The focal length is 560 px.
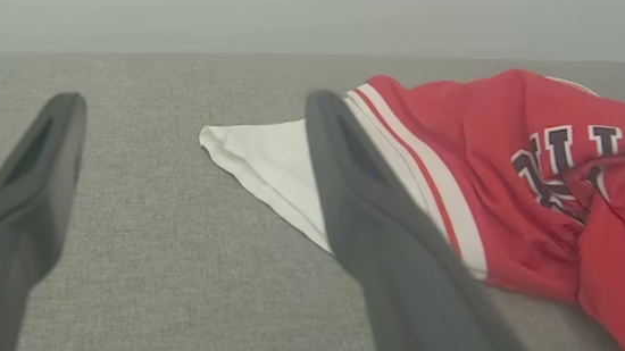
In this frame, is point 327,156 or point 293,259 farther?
point 293,259

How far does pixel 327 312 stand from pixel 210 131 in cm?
14.7

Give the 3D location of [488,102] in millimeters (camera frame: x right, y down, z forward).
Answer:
(96, -41, 326)

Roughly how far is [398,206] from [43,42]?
63.8 cm

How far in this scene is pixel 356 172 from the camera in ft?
0.286

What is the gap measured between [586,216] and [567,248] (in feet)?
0.060

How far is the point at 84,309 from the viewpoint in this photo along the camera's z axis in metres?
0.242

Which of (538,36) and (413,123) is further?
(538,36)

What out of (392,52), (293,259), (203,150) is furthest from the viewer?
(392,52)

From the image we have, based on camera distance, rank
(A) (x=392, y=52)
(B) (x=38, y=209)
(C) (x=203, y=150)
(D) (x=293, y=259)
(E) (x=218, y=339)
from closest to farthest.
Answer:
(B) (x=38, y=209) < (E) (x=218, y=339) < (D) (x=293, y=259) < (C) (x=203, y=150) < (A) (x=392, y=52)

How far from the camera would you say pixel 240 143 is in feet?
1.158

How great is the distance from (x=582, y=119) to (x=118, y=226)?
237mm

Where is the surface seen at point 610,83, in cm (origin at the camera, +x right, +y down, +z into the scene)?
(26.7, -8.5, 54.0)

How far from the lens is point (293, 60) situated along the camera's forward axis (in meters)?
0.478

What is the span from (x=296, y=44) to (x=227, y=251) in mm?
460

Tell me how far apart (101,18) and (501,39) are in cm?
53.1

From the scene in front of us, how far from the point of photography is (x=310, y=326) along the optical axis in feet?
0.859

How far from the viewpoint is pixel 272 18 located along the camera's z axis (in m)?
0.669

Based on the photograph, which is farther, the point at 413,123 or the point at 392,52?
the point at 392,52

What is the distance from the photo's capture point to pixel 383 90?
15.52 inches

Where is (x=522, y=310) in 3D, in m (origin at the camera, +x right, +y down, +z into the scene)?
(0.097, 0.062, 0.294)

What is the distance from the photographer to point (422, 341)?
70 mm

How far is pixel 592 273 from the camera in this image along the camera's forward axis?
0.275 m
